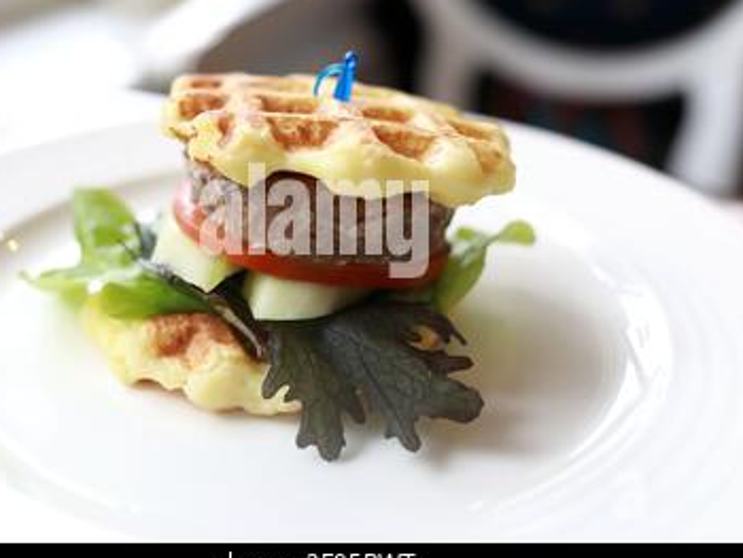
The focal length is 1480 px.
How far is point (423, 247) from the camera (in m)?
0.39
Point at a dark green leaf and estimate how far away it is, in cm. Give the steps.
Position in the image: (368, 372)
Edge pixels: (272, 365), (478, 395)
Apparent span = √((478 - 272)² + (395 - 365)²) = 208 px
Actual span ≈ 5.2 cm
Depth = focal length · actual span / apparent span = 1480 · 5.2 / 208 = 37.0 cm
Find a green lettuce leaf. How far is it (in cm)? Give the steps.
Position in the image: (115, 264)
Edge pixels: (73, 215), (173, 312)
Apparent span = √((173 - 73)² + (312 - 215)²) = 139 px
Actual span ≈ 3.9 cm
Depth = focal length · actual span / apparent span = 1480 · 3.9 / 139 = 41.5 cm
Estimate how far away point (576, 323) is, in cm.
41.2
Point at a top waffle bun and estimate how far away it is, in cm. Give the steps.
Position in the image: (336, 138)
Edge pixels: (166, 113), (514, 168)
Apparent span = √((514 - 166)² + (168 - 113)²) = 352 px
Actual span ≈ 8.9 cm
Depth = focal length · actual span / apparent span = 1480 · 8.9 / 352 = 37.4 cm
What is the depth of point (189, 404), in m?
0.38
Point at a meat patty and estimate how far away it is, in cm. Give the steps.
Position in the image: (321, 219)
Edge pixels: (192, 198), (444, 238)
Apparent span = √((444 - 192)² + (238 - 198)²) = 255 px
Actual span ≈ 6.5 cm
Depth = focal length · actual span / apparent span = 1480 · 6.5 / 255 = 37.7 cm
